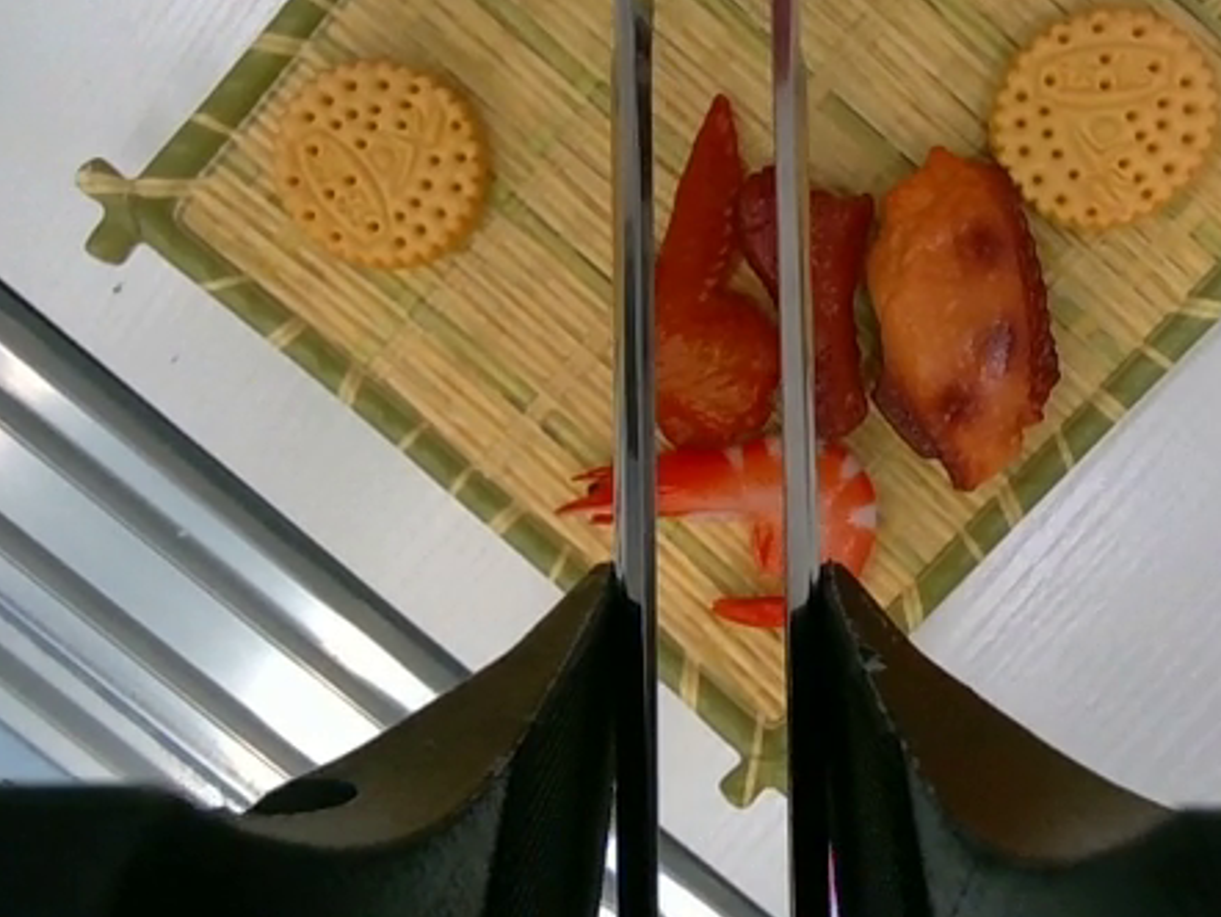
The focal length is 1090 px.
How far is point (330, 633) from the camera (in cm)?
29.0
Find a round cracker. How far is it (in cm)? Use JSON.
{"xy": [1109, 106], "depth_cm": 23.5}
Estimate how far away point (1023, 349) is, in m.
0.242
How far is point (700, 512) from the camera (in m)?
0.256
